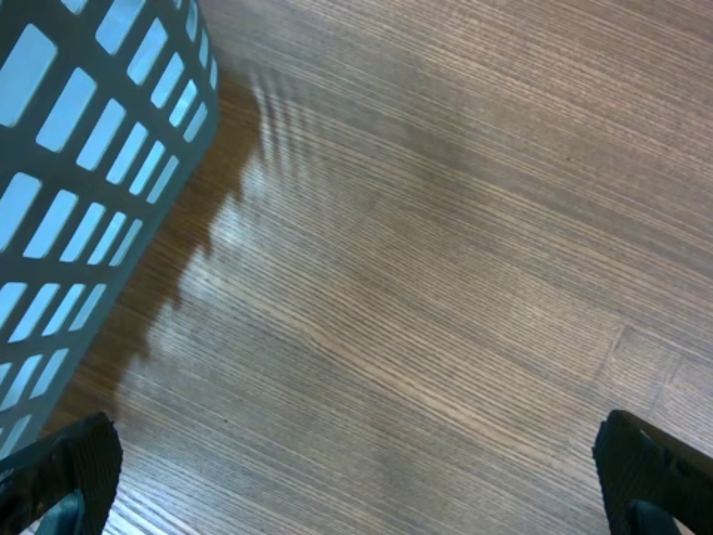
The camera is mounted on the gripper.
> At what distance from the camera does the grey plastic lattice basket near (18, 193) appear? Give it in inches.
5.7 in
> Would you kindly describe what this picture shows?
A grey plastic basket with rows of slots stands at the left on a brown wood-grain surface, with dark gripper fingertips at the two lower corners.
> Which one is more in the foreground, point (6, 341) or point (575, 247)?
Point (6, 341)
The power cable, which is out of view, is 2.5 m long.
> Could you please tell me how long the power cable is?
2.5 m
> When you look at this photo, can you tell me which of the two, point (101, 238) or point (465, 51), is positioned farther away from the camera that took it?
Point (465, 51)
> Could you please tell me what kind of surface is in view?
It is a brown surface with a streaky wood-grain pattern.
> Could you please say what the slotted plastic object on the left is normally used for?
Holding or storing items
